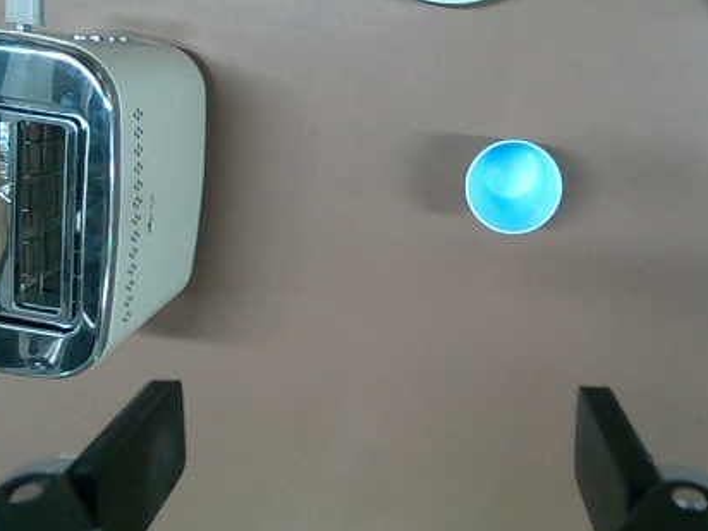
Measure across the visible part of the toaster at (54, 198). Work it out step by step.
Actual size ≈ 25.3 cm
Endpoints: (49, 377), (59, 37)
Size in pixels = √((59 − 49)² + (377 − 37)²) = 340 px
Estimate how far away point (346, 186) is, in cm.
63.2
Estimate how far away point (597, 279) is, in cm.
63.0
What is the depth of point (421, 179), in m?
0.626
